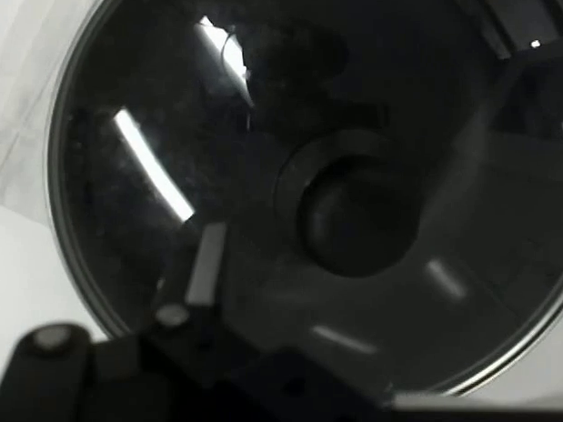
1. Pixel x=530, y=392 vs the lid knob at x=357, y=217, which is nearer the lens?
Between pixel x=530, y=392 and the lid knob at x=357, y=217, the one closer to the camera is the lid knob at x=357, y=217.
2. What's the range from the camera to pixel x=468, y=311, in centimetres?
The range from the camera to pixel x=468, y=311 is 31 cm.
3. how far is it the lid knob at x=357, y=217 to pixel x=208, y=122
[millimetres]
The lid knob at x=357, y=217 and pixel x=208, y=122 are 74 mm apart.
